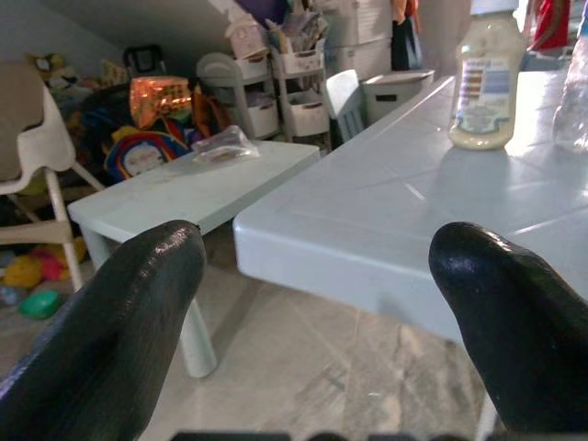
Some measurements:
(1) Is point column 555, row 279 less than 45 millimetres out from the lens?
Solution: no
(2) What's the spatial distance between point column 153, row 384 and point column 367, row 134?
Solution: about 427 millimetres
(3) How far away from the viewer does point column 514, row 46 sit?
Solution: about 319 millimetres
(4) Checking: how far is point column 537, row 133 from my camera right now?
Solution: about 390 millimetres
